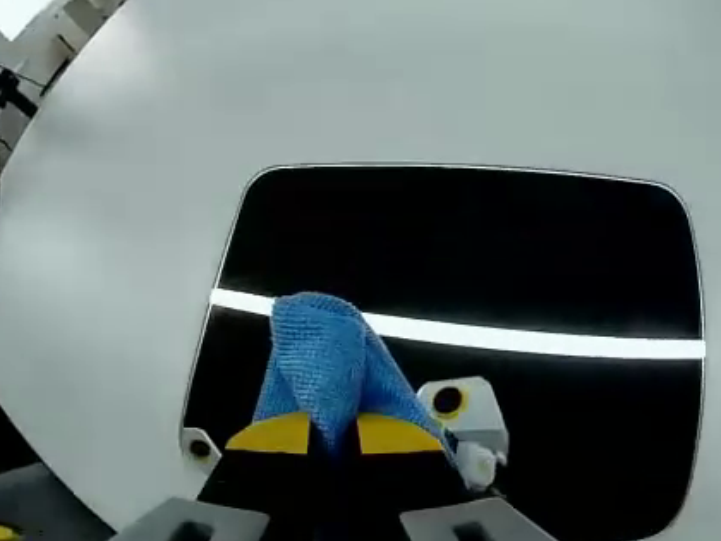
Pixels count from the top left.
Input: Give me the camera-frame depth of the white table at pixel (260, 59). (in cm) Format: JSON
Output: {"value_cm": 24.9}
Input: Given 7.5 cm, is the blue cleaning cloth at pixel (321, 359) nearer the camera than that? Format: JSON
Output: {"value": false}
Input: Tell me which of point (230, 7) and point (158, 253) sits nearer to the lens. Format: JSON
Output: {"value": "point (158, 253)"}
